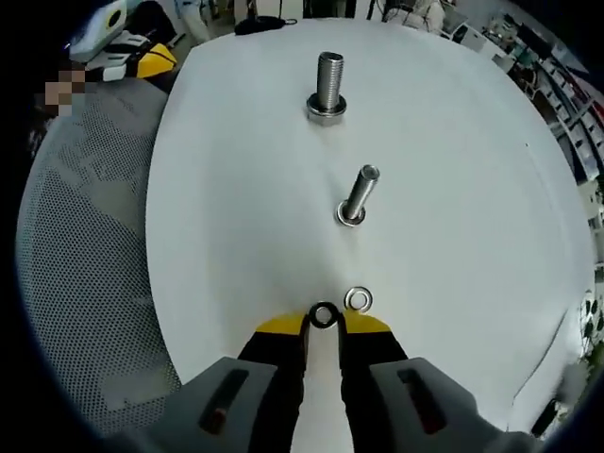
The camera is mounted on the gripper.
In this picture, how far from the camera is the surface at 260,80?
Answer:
19 centimetres.
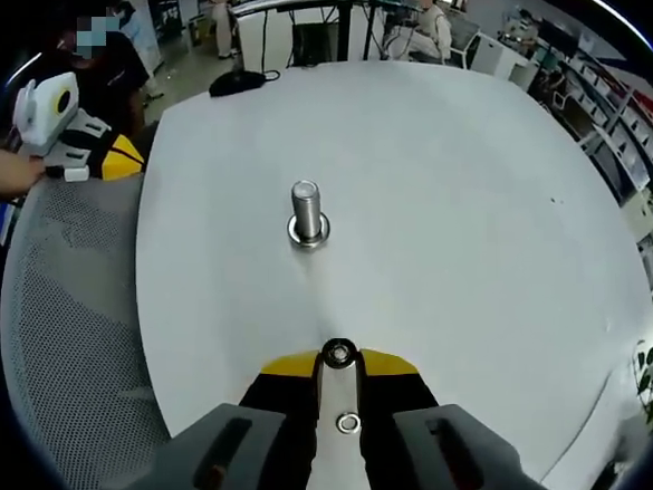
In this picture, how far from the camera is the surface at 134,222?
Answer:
23 centimetres.
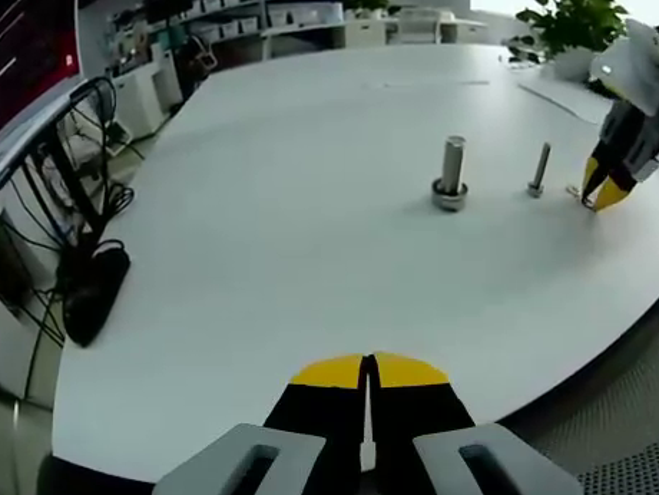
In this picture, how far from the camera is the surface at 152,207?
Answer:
34 centimetres.
